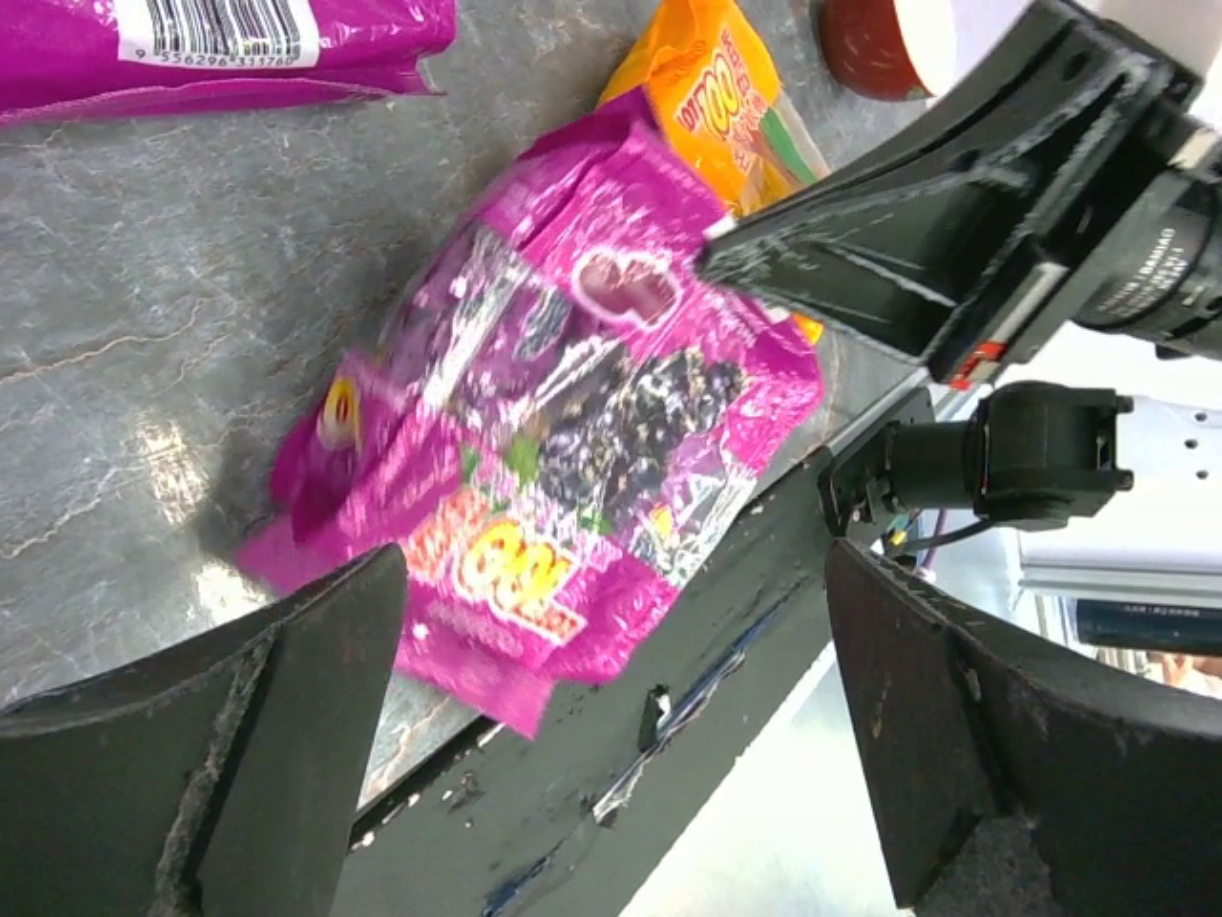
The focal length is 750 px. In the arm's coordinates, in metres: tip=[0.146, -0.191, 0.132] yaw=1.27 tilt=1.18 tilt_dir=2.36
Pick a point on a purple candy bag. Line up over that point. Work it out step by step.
Purple candy bag: pixel (566, 415)
Spot straight below the gripper: (318, 544)
Error right in the picture ≈ 0.045 m
Error up in the picture ≈ 0.039 m
Picture right, in the arm's axes = (cos(yaw), sin(yaw)) = (cos(1.27), sin(1.27)) = (0.296, 0.955)
Picture up, in the arm's axes = (-sin(yaw), cos(yaw)) = (-0.955, 0.296)
Move = error right × picture right + error up × picture up = 0.045 × (0.296, 0.955) + 0.039 × (-0.955, 0.296) = (-0.024, 0.055) m
Target = tip + move = (0.146, -0.191) + (-0.024, 0.055) = (0.122, -0.136) m
Length of the move = √((-0.024)² + 0.055²) = 0.060 m
Already lined up (within 0.02 m)? 0.060 ≥ 0.02, so no
